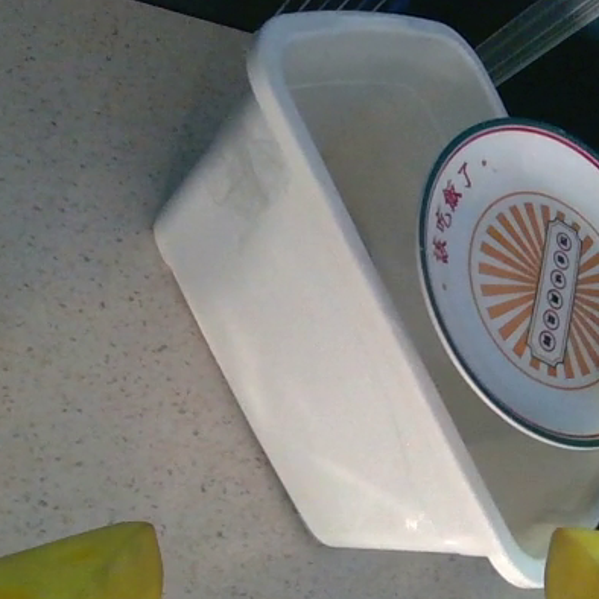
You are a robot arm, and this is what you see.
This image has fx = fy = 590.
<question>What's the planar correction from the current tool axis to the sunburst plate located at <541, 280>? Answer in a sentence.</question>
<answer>Move 10 centimetres to the right and 4 centimetres down.</answer>
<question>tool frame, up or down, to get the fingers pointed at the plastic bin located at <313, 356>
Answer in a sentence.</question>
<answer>To aim directly at the plastic bin located at <313, 356>, the end effector must shift, in its own frame, down.</answer>
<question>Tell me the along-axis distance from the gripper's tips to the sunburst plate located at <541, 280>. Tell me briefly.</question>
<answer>23 centimetres or so.</answer>
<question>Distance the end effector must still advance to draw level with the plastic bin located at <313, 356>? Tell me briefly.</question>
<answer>22 centimetres from the fingertips.</answer>
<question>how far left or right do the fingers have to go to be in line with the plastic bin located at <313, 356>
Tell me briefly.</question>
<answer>Approximately 2 centimetres to the left.</answer>
